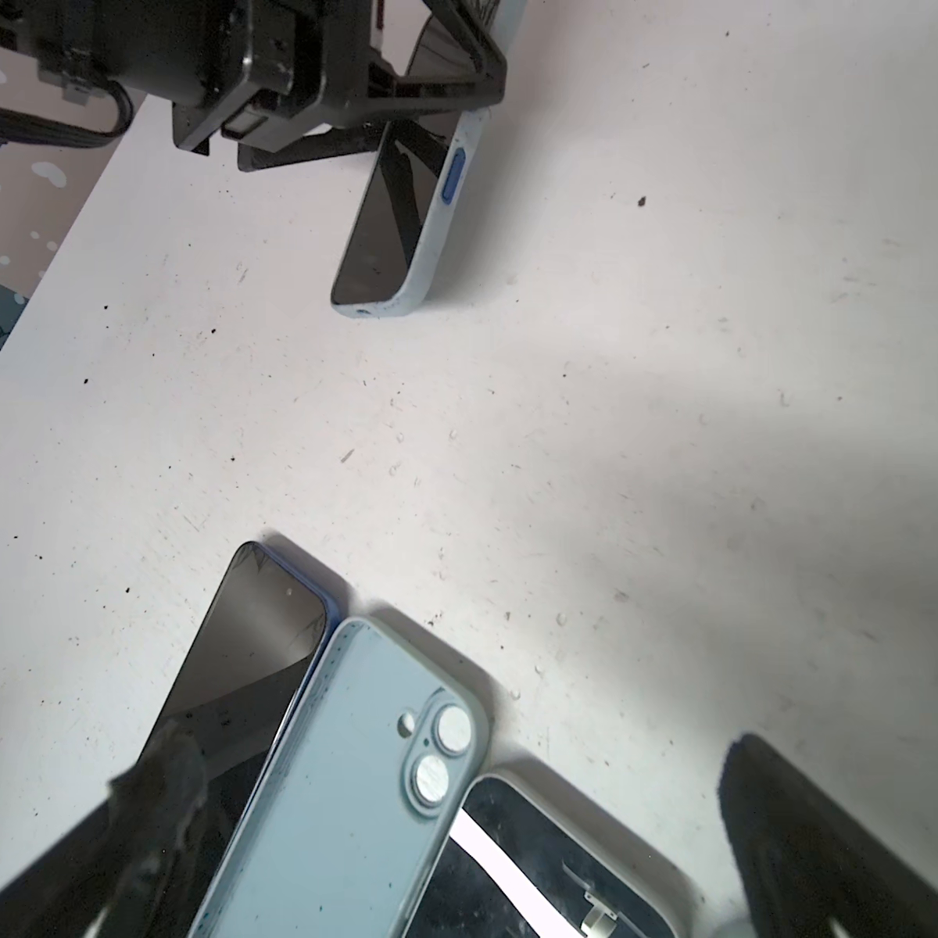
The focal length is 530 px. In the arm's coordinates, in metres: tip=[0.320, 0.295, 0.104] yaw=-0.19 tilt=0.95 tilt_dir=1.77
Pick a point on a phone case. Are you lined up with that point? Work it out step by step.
Phone case: at (436, 243)
Spot straight below the gripper: (592, 730)
Error right in the image ≈ -0.038 m
Error up in the image ≈ 0.171 m
Image right, in the arm's axes = (cos(yaw), sin(yaw)) = (cos(-0.19), sin(-0.19)) = (0.982, -0.189)
Image up, in the arm's axes = (-sin(yaw), cos(yaw)) = (0.189, 0.982)
Move = error right × image right + error up × image up = -0.038 × (0.982, -0.189) + 0.171 × (0.189, 0.982) = (-0.005, 0.175) m
New position = tip + move = (0.320, 0.295) + (-0.005, 0.175) = (0.315, 0.470) m
Length of the move = √((-0.005)² + 0.175²) = 0.175 m
Lined up (within 0.02 m)? 0.175 ≥ 0.02, so no
